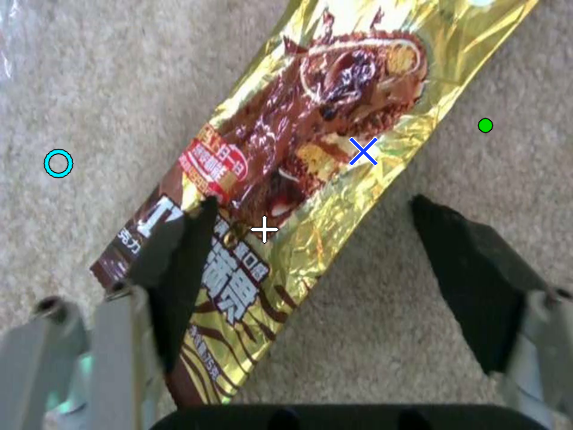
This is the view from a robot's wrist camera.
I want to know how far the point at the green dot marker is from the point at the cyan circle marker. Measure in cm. Roughly 18.3 cm.
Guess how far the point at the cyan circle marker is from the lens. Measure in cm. Roughly 13.2 cm.
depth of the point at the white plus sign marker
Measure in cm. Roughly 11.3 cm.
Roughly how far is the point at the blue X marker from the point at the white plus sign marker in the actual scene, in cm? Roughly 4.4 cm.
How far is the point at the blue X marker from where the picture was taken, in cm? Roughly 11.0 cm.
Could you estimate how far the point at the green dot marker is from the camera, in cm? Roughly 11.1 cm.
